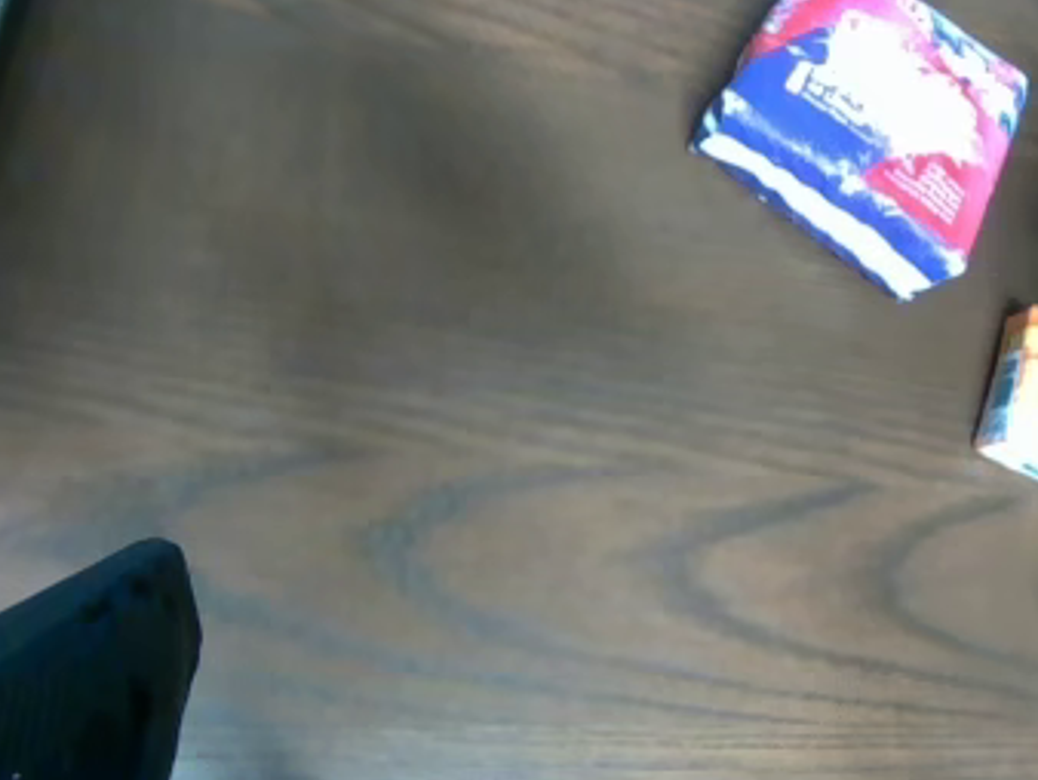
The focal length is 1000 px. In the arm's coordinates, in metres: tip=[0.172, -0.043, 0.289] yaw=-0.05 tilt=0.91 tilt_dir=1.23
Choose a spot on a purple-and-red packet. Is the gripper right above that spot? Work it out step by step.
Purple-and-red packet: at (864, 109)
Where the gripper would land: (370, 647)
Gap right in the image ≈ 0.188 m
Gap up in the image ≈ 0.236 m
Image right, in the arm's axes = (cos(yaw), sin(yaw)) = (cos(-0.05), sin(-0.05)) = (0.999, -0.050)
Image up, in the arm's axes = (-sin(yaw), cos(yaw)) = (0.050, 0.999)
Move = gap right × image right + gap up × image up = 0.188 × (0.999, -0.050) + 0.236 × (0.050, 0.999) = (0.200, 0.226) m
Goal = tip + move = (0.172, -0.043) + (0.200, 0.226) = (0.372, 0.183) m
Distance to move = √(0.200² + 0.226²) = 0.302 m
Lined up (within 0.02 m)? 0.302 ≥ 0.02, so no
